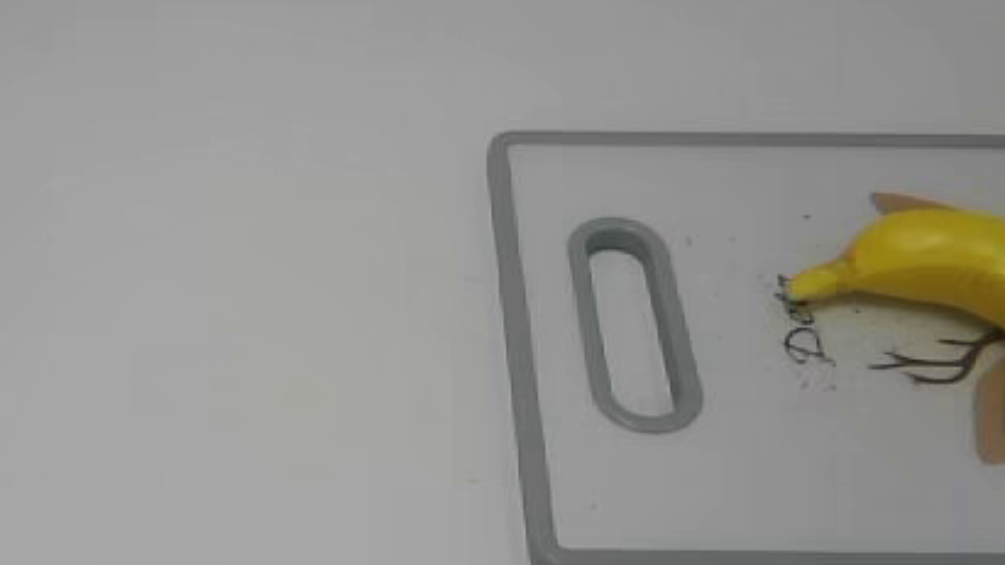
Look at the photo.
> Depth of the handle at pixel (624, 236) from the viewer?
49 centimeters
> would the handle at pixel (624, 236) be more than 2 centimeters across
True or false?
True
